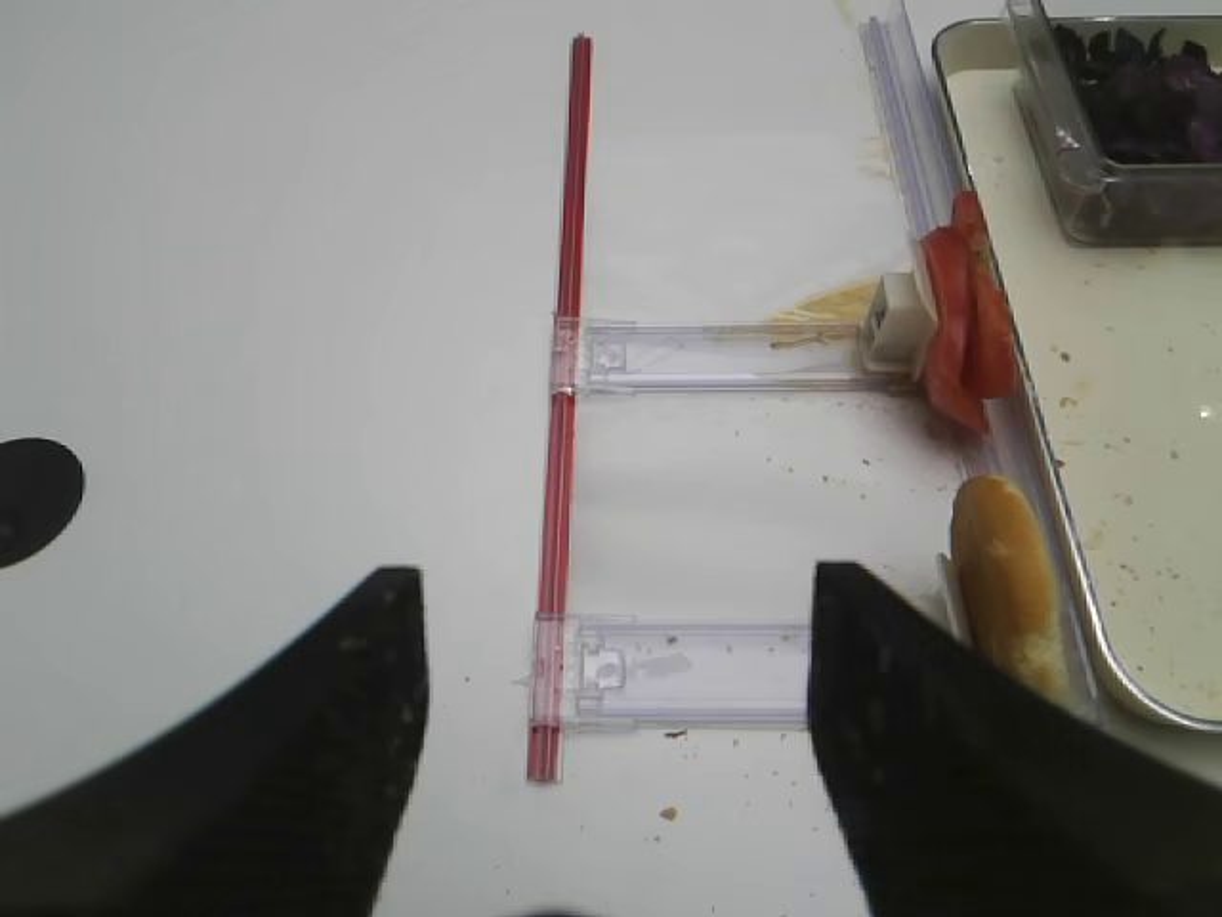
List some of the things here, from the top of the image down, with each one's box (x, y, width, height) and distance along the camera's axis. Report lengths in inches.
1. clear plastic container: [1006, 0, 216, 246], 16.0 in
2. metal tray: [934, 21, 288, 711], 12.9 in
3. red rod: [527, 34, 65, 747], 12.7 in
4. clear plastic rail: [552, 319, 359, 76], 16.2 in
5. black round disc: [0, 437, 84, 132], 15.1 in
6. brown bread roll: [951, 476, 116, 227], 10.0 in

